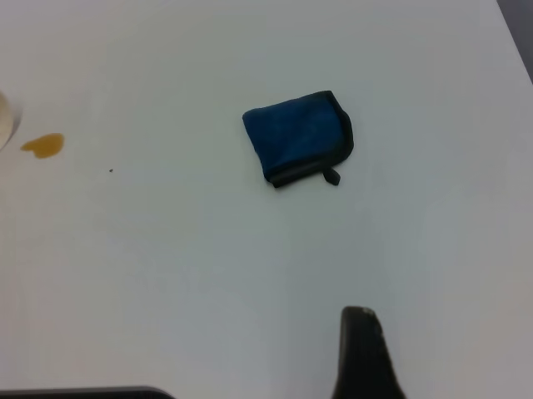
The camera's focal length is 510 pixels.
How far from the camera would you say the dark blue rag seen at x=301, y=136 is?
57.2 cm.
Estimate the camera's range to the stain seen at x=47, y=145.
60.5 cm.
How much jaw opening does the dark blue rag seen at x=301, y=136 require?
11.1 cm.
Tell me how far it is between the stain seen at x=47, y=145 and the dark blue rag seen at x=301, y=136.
30.1 cm.
